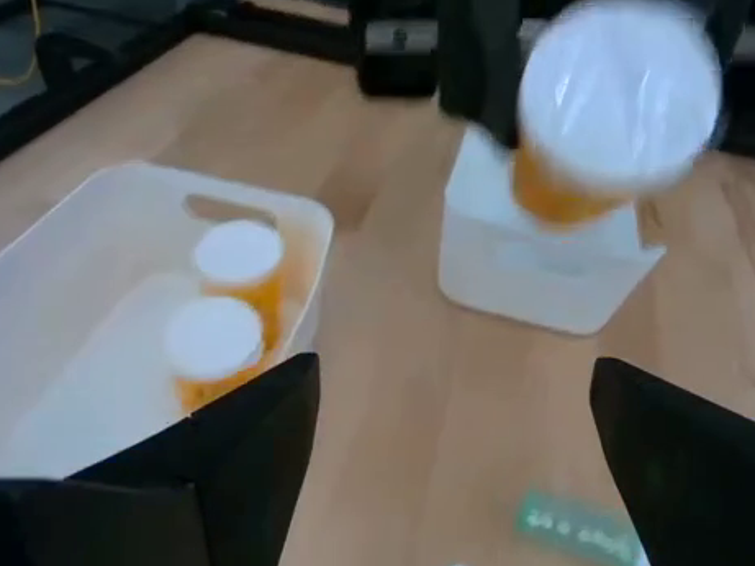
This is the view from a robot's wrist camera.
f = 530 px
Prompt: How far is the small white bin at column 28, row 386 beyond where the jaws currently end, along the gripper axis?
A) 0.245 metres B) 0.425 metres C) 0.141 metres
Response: C

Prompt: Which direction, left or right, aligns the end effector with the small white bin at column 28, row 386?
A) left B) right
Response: A

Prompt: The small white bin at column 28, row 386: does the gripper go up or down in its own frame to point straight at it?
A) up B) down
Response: B

